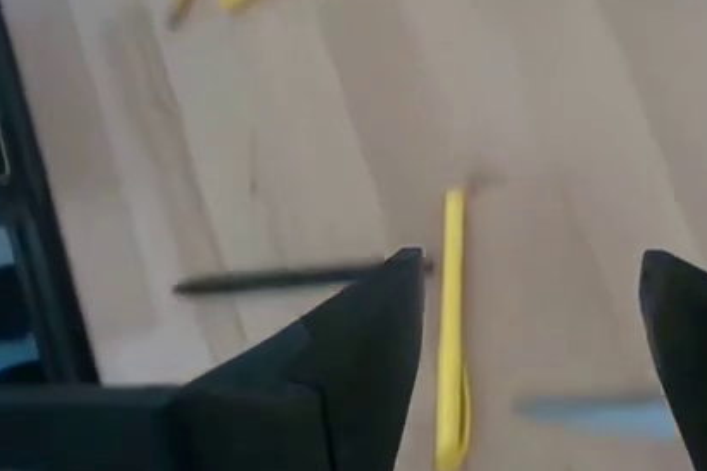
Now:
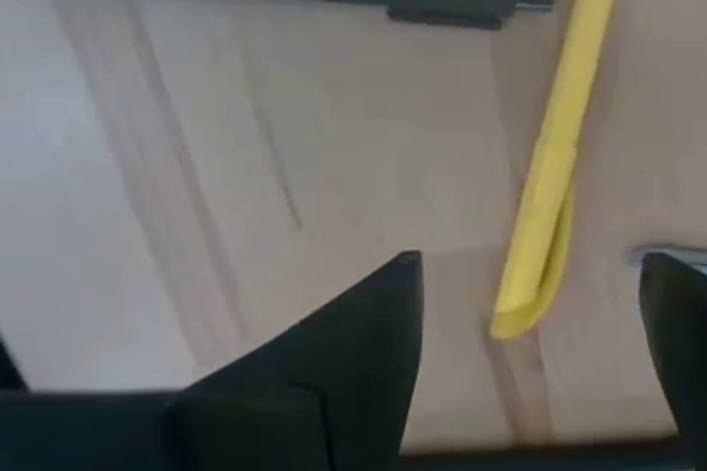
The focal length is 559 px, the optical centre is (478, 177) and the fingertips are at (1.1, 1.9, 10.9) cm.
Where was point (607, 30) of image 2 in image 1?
[463, 275]
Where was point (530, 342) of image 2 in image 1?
out of view
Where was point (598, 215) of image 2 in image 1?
[488, 383]
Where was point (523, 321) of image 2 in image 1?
[453, 459]
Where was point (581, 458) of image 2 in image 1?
out of view
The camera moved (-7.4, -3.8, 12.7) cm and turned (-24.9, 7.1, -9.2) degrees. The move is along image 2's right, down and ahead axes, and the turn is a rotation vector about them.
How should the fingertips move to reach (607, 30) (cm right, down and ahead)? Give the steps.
Match in image 1: (463, 275)
Lens distortion: small
Corrected for the turn = (463, 275) rotated by (24.9, -7.1, 9.2) degrees = (395, 18)
Parallax in x = 395 − 607 = -212 px
Pixels from centre = 395 − 478 = -83 px
Depth = (focal length × move right − pixels from centre × move ahead) ÷ parallax = (559 × (-7.4) − (-83) × 12.7) ÷ (-212) = (-4136.6 − (-1054.1)) ÷ (-212) = -3082.5 ÷ (-212) = 14.5 cm
Right of the camera = (x − centre x) × depth ÷ focal length = (607 − 478) × 14.5 ÷ 559 = 3.3 cm
Down from the camera = (y − centre y) × depth ÷ focal length = (30 − 177) × 14.5 ÷ 559 = -3.8 cm
From the fingertips = (right, down, depth) − fingertips = (3.3, -3.8, 14.5) − (1.1, 1.9, 10.9) = (2.2, -5.7, 3.6) cm
Is that point where the fingertips would close? no
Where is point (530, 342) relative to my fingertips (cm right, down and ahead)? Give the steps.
Match in image 1: out of view, so can't triangulate
Depth by eye ≈ 18.2 cm
Right of the camera = (x − centre x) × depth ÷ focal length = (530 − 478) × 18.2 ÷ 559 = 1.7 cm
Down from the camera = (y − centre y) × depth ÷ focal length = (342 − 177) × 18.2 ÷ 559 = 5.4 cm
From the fingertips = (right, down, depth) − fingertips = (1.7, 5.4, 18.2) − (1.1, 1.9, 10.9) = (0.6, 3.5, 7.3) cm
Is that point where the fingertips would close? no
